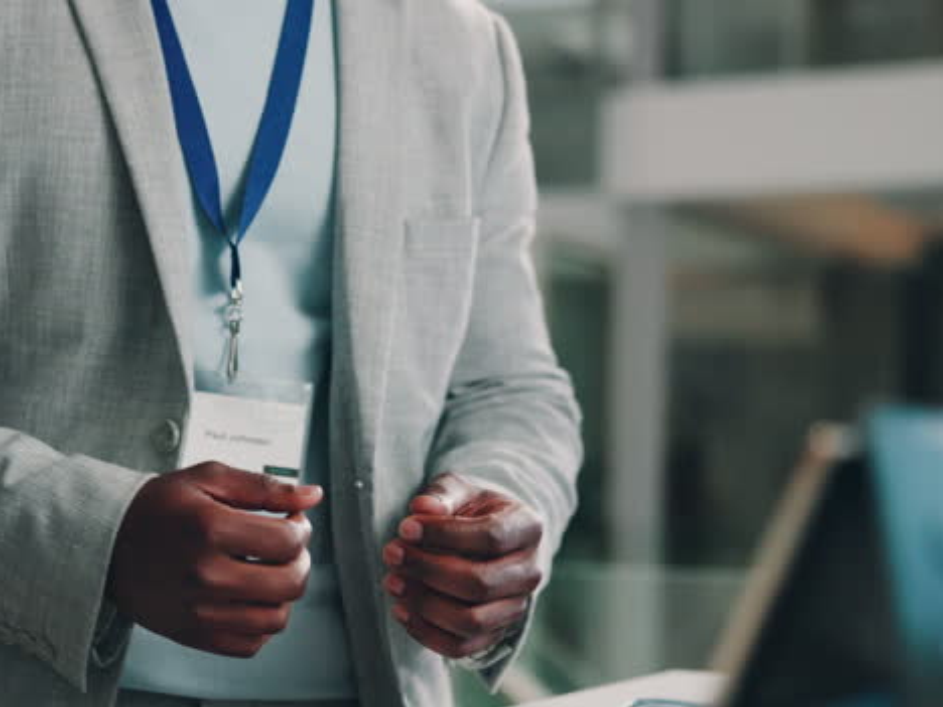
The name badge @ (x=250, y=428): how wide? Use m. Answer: Approximately 0.10 metres
